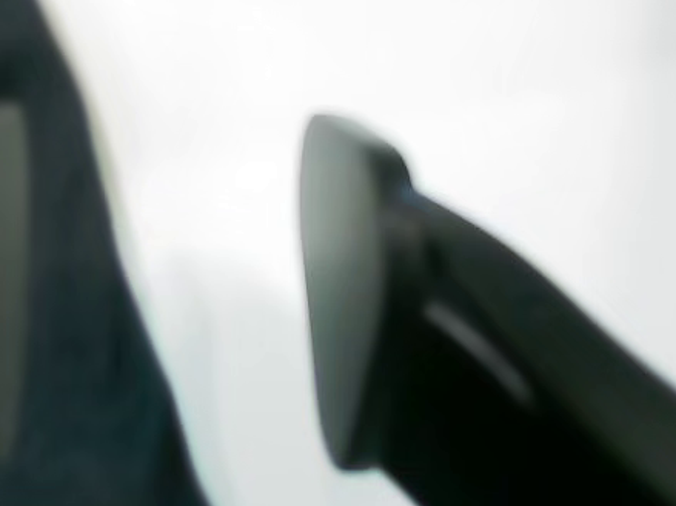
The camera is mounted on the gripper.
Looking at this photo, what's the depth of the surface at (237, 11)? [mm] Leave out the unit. 165
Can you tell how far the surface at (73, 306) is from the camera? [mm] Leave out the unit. 157
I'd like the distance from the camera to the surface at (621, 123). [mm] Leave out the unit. 176
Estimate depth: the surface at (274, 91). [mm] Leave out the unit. 165
